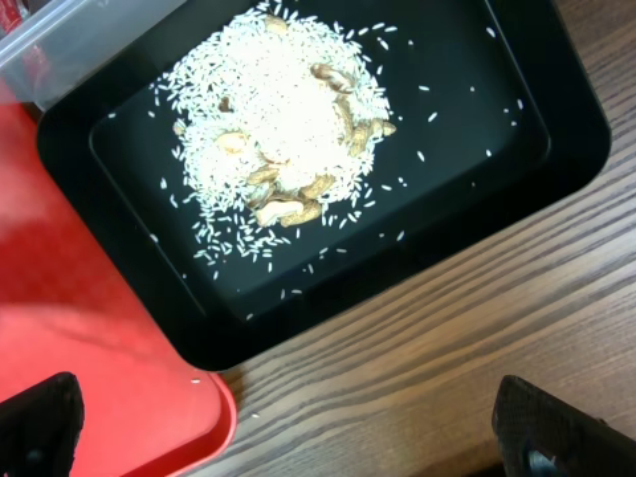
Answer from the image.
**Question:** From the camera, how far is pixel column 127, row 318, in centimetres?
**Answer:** 30.3 centimetres

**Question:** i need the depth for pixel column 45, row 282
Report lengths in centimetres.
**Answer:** 29.8 centimetres

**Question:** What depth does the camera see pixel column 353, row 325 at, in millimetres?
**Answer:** 300 millimetres

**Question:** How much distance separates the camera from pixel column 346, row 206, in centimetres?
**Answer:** 27.5 centimetres

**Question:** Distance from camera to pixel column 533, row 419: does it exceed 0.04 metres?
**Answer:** yes

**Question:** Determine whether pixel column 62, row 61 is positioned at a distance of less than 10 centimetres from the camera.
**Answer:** no

